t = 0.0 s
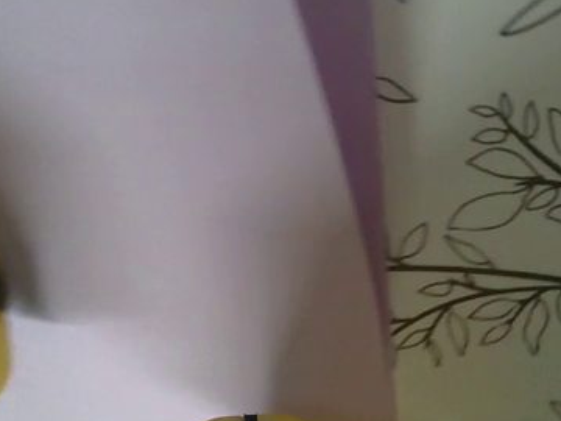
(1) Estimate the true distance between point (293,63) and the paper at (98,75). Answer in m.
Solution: 0.032 m
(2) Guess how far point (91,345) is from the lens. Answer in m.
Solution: 0.112 m
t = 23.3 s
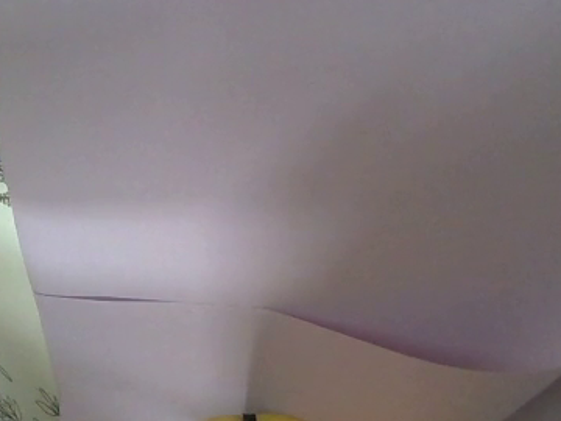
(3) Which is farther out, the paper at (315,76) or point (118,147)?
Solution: point (118,147)
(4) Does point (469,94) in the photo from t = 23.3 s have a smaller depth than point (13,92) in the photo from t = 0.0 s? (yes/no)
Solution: yes
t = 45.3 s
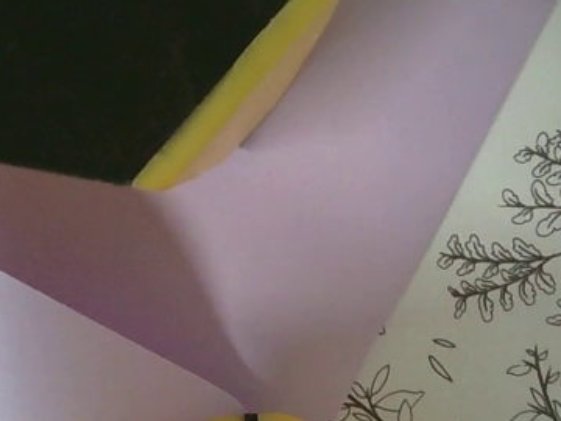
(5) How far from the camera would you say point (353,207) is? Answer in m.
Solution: 0.104 m
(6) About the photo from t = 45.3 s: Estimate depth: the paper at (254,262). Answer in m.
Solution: 0.104 m
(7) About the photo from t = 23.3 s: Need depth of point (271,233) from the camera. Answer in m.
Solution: 0.085 m
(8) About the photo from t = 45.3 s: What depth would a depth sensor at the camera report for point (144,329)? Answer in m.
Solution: 0.103 m
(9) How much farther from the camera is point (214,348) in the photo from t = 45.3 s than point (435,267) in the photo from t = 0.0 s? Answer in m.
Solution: 0.026 m
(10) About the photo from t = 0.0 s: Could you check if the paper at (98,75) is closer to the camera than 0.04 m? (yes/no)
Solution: no
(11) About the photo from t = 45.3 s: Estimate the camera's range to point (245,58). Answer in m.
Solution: 0.064 m
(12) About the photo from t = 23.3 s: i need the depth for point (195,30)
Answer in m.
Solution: 0.082 m
